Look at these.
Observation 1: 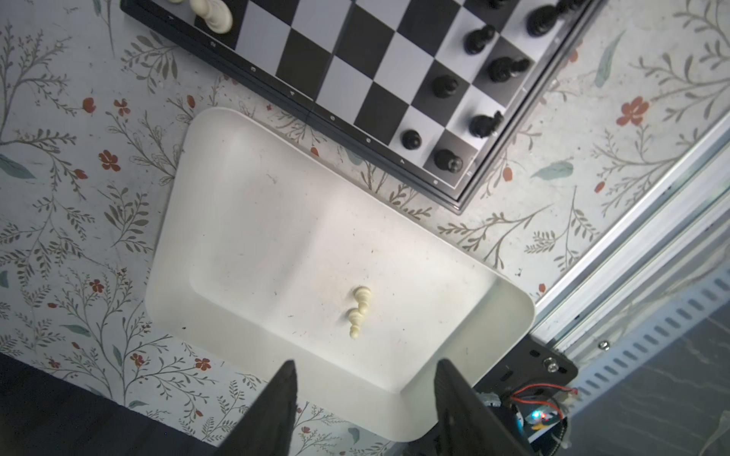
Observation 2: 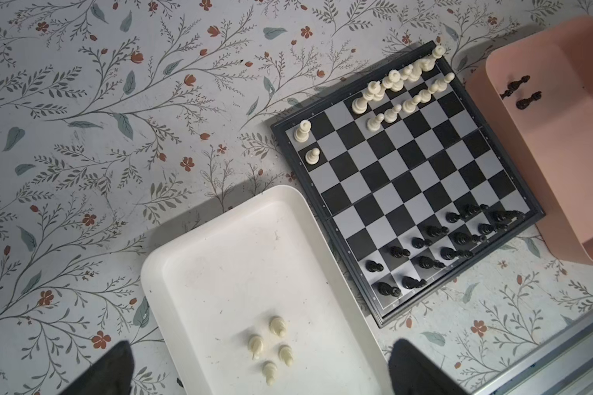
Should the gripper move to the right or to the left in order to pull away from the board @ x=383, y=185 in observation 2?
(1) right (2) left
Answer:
(2) left
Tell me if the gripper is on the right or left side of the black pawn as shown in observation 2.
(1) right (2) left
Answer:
(2) left
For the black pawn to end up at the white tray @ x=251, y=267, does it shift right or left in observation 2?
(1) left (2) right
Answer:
(1) left
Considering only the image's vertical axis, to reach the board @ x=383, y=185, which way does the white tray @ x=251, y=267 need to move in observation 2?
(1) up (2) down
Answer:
(1) up
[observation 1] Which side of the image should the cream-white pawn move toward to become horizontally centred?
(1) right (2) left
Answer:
(1) right
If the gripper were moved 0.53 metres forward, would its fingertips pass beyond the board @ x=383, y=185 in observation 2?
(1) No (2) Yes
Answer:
(2) Yes
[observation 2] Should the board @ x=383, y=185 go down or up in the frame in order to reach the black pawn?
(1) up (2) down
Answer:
(2) down
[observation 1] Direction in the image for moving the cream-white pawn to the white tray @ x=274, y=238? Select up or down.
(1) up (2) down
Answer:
(2) down
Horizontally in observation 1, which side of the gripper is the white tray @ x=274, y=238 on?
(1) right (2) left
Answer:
(2) left
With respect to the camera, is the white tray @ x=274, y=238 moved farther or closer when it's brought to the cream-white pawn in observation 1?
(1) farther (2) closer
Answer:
(2) closer
